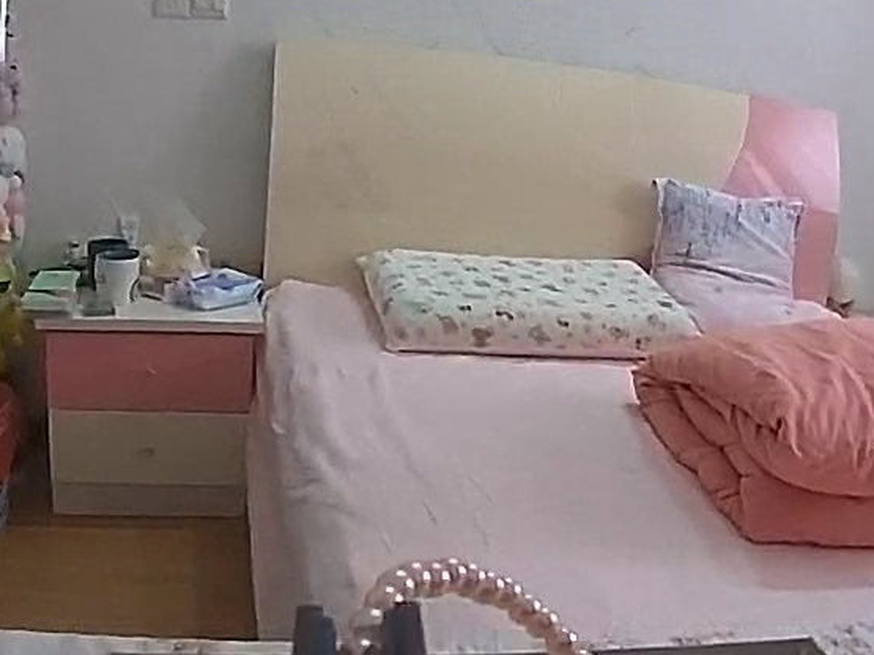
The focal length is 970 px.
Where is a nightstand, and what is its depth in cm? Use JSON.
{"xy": [145, 391], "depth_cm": 197.4}
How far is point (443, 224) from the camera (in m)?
2.23
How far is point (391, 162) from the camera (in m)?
2.17
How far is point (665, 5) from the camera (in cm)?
220.4
